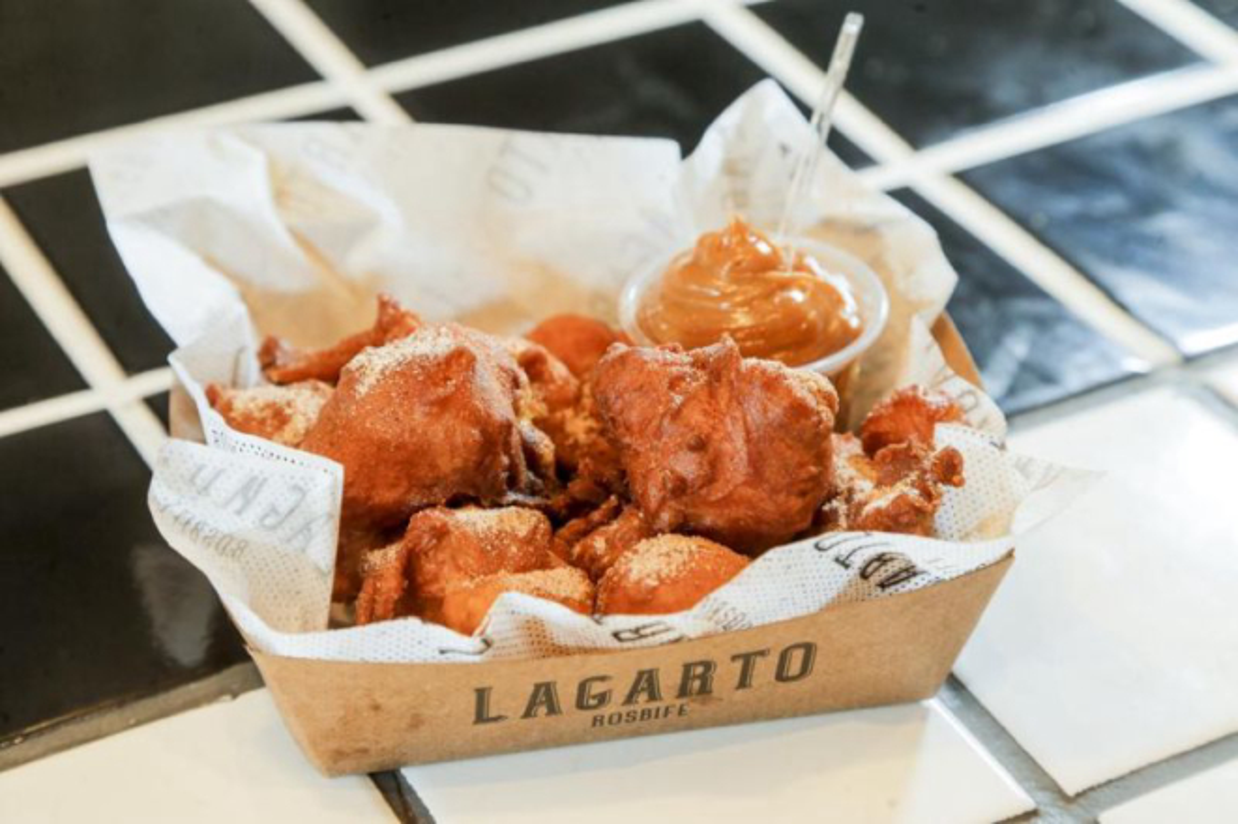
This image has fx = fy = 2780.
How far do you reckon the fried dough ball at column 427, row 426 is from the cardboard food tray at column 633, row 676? 2.7 inches
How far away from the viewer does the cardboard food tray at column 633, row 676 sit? 22.0 inches
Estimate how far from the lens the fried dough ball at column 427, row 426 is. 22.9 inches
